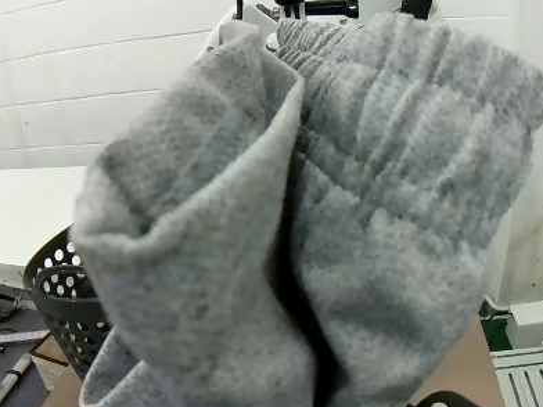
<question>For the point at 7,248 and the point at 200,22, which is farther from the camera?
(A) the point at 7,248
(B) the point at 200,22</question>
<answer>B</answer>
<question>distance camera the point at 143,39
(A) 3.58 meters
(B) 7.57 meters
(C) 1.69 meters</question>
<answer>C</answer>
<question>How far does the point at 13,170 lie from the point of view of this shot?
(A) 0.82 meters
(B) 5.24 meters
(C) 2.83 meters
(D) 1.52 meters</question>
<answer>D</answer>
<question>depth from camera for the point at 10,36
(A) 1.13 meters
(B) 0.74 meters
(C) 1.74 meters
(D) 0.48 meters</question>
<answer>C</answer>
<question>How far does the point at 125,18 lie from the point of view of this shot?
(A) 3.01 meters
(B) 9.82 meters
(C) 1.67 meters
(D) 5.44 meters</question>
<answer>C</answer>
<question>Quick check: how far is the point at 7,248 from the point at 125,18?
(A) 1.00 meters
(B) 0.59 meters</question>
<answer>A</answer>
